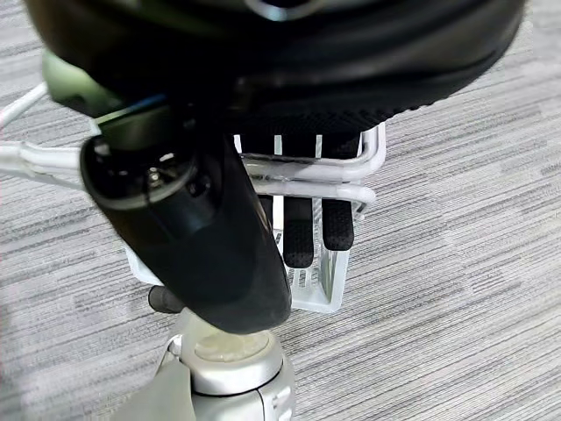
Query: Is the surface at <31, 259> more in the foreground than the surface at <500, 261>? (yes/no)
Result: Yes.
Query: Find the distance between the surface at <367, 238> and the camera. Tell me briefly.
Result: Maybe 57 centimetres.
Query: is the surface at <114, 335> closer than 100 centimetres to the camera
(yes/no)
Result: Yes.
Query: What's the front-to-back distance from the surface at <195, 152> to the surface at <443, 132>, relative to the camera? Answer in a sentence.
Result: It's 57 centimetres deeper.
